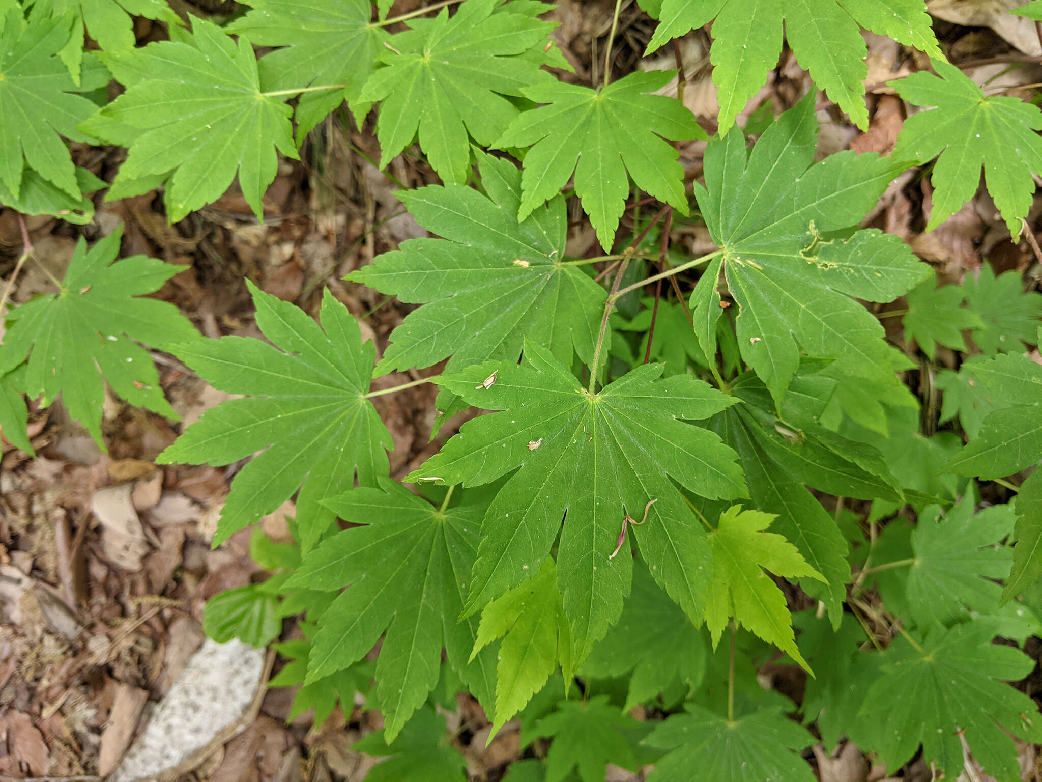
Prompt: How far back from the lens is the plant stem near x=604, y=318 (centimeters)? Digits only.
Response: 20.1

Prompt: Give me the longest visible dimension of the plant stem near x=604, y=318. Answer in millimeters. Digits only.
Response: 46

